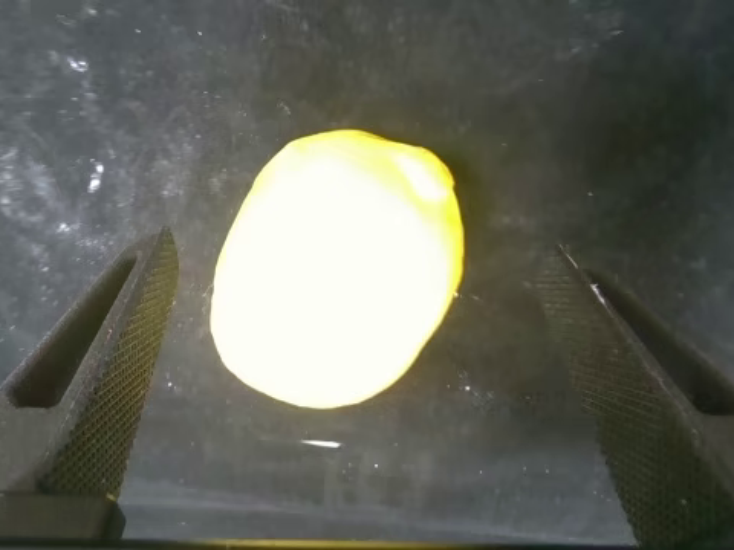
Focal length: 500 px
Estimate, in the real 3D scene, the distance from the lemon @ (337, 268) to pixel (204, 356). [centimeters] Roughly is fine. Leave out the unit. 11
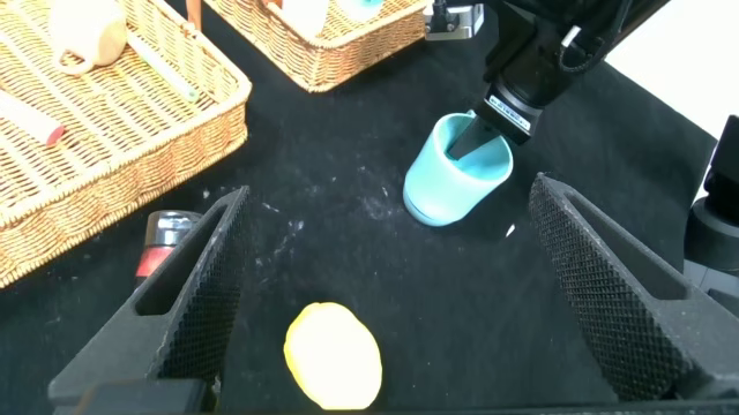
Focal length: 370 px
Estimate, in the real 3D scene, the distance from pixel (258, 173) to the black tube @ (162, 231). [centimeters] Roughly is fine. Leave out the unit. 12
